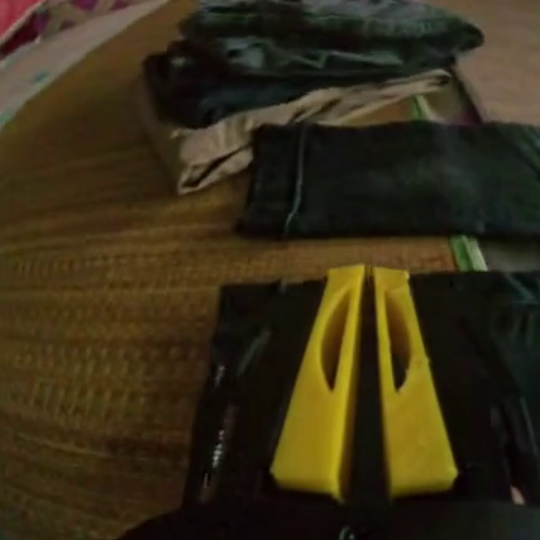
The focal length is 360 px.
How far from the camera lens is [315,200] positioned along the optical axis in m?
0.350

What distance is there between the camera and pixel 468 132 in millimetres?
398

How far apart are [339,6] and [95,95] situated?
2.059ft

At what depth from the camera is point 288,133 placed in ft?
1.326

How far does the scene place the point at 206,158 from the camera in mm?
389

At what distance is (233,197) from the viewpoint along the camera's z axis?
0.396 m

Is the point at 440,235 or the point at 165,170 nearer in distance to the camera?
the point at 440,235

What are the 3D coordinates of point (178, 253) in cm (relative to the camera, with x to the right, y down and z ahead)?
(-9.2, -1.6, 36.3)

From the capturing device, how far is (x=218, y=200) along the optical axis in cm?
40.0

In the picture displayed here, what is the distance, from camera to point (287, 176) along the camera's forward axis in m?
0.371

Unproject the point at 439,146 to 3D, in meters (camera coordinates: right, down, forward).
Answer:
(0.198, -0.153, 0.382)

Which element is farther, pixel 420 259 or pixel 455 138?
pixel 455 138

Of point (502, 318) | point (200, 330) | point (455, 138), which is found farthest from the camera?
point (455, 138)

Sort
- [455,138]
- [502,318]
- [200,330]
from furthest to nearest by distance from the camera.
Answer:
[455,138]
[200,330]
[502,318]

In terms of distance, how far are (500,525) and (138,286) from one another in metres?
0.350

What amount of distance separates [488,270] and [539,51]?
30.77 inches

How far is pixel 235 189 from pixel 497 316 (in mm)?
302

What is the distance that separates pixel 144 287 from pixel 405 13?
0.484 metres

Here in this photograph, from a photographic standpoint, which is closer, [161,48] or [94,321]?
[94,321]

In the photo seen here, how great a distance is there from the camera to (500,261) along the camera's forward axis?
283 mm

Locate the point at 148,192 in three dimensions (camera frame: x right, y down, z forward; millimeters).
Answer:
(-154, -93, 440)

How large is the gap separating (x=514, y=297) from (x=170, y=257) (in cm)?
32.0

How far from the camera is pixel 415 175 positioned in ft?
1.164
